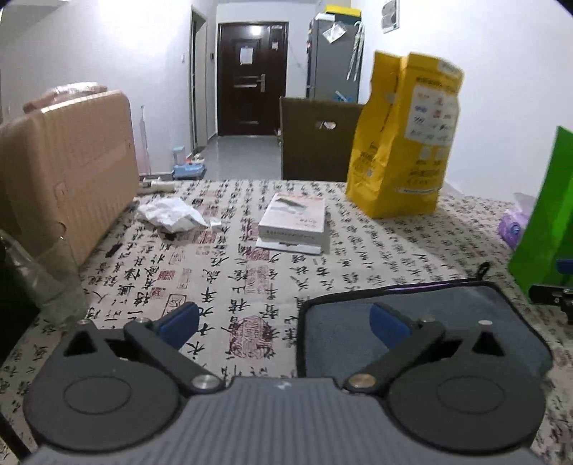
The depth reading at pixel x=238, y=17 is 324.1 centimeters.
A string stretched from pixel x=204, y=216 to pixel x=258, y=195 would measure 13.2 centimeters.
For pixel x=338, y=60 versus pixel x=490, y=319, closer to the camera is pixel x=490, y=319.
